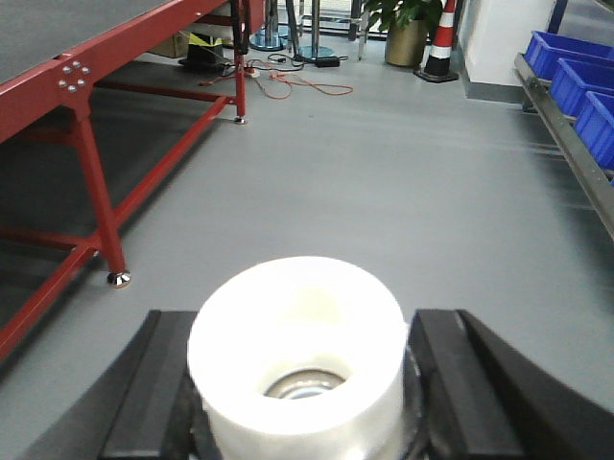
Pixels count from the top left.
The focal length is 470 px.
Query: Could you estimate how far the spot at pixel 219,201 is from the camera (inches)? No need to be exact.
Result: Maybe 81 inches.
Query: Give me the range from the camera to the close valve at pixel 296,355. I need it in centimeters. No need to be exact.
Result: Close to 12 centimeters.
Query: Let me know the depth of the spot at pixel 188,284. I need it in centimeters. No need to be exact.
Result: I'd say 165 centimeters.
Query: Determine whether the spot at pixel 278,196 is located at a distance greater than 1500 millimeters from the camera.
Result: Yes.
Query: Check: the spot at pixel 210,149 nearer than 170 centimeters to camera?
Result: No.
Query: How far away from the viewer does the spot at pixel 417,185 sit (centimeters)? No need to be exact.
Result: The spot at pixel 417,185 sits about 220 centimeters away.
